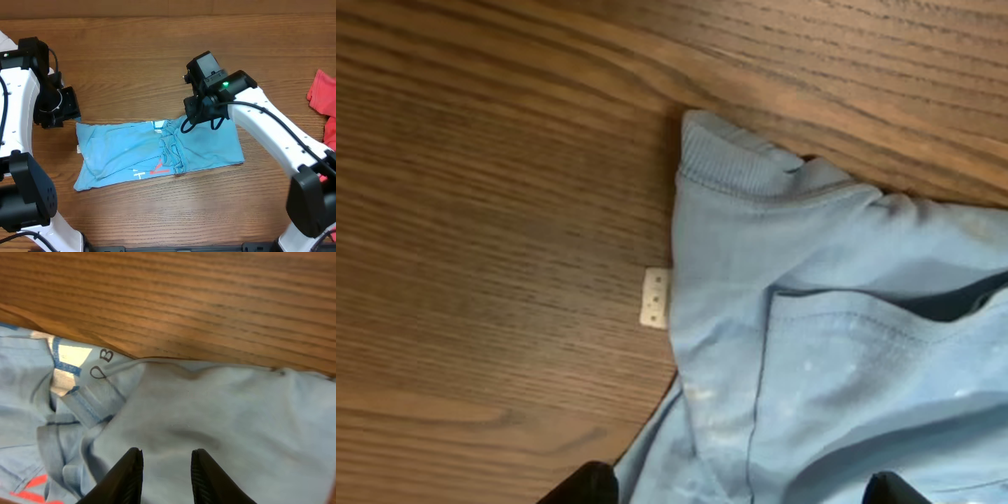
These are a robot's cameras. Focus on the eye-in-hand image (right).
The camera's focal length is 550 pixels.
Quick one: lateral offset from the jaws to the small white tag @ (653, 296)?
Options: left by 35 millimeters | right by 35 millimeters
left by 35 millimeters
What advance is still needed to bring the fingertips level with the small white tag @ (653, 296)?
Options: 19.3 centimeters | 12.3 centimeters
12.3 centimeters
